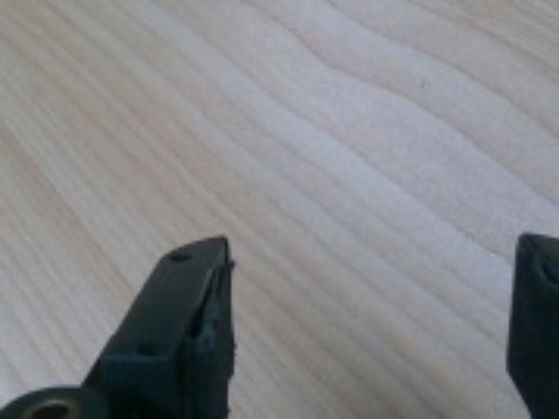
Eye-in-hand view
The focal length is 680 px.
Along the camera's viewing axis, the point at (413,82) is 0.162 m out.
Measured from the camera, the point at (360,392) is 0.131 m away.
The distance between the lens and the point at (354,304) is 0.139 m.
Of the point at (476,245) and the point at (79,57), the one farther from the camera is the point at (79,57).
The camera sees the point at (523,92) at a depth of 0.156 m.
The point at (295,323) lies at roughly 0.140 m from the camera.
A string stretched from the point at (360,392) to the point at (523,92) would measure 0.079 m.
